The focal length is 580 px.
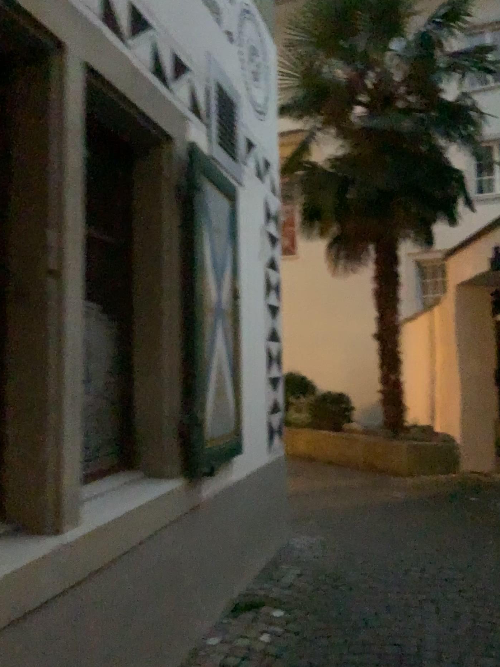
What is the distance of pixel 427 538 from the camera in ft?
13.4

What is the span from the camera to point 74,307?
6.01 feet

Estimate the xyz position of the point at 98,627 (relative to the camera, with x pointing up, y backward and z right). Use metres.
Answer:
(-0.96, -1.90, -0.50)

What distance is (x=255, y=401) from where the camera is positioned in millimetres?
3710

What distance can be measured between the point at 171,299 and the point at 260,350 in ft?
4.46

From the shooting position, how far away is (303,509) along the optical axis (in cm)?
494

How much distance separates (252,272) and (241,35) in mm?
1546

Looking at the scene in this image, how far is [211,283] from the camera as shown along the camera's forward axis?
2.90 metres

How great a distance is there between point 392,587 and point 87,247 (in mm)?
2462

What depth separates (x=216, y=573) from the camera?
2.97 m

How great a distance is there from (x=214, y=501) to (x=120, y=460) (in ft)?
2.03

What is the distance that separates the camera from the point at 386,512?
16.0 feet

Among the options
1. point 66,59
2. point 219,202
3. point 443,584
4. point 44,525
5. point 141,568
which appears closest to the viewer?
point 44,525

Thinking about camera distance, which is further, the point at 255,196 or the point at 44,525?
the point at 255,196

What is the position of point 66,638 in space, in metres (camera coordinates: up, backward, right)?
(-0.91, -1.73, -0.55)

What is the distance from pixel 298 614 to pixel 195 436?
1078 mm

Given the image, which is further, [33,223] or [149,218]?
[149,218]

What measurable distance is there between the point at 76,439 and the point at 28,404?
0.62 ft

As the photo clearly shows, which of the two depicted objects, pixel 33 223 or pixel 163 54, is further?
pixel 163 54

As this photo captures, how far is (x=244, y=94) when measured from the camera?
12.3 feet

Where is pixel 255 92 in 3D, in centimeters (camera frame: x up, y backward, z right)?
(169, -404, 3)

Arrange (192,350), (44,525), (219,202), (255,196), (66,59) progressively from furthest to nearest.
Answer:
(255,196) > (219,202) > (192,350) > (66,59) > (44,525)

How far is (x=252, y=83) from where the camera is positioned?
3.95 meters
